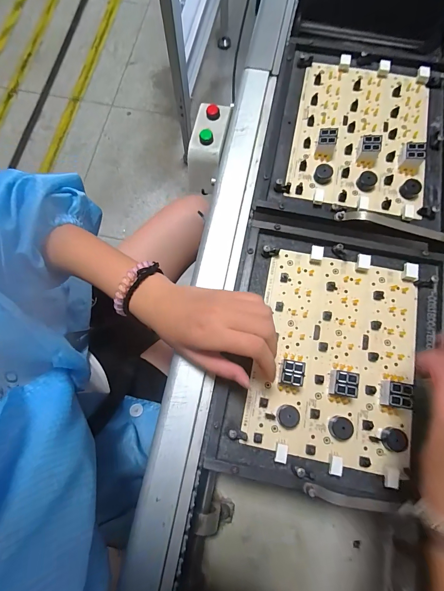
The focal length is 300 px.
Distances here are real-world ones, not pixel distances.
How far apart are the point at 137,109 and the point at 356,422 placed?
1461 mm

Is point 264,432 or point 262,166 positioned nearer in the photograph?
point 264,432

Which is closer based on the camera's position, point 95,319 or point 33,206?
point 33,206

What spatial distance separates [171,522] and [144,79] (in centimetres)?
164.7

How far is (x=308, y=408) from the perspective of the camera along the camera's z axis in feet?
1.030

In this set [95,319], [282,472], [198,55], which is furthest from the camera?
[198,55]

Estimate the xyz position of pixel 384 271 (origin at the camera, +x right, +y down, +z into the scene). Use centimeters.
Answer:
(18.9, -2.8, 35.2)

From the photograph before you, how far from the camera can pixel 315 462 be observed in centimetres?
30.1

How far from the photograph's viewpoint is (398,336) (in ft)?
1.087

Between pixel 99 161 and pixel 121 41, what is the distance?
1.995 feet

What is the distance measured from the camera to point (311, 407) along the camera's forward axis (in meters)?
0.313

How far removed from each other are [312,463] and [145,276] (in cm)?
25.3

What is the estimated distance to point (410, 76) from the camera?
41.8 cm

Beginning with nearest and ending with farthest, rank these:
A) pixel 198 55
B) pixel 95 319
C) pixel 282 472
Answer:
pixel 282 472, pixel 95 319, pixel 198 55

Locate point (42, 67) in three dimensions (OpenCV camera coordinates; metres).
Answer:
(-0.831, -1.058, 1.406)

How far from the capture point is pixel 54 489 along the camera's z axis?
225 millimetres

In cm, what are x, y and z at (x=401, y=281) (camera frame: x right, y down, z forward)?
(20.7, -1.6, 34.8)

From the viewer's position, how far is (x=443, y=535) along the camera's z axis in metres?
0.183

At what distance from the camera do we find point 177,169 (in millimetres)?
1214

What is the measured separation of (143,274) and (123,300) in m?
0.034

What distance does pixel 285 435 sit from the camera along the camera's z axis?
1.011ft

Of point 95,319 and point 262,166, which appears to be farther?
point 95,319

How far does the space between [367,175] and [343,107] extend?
0.378 feet
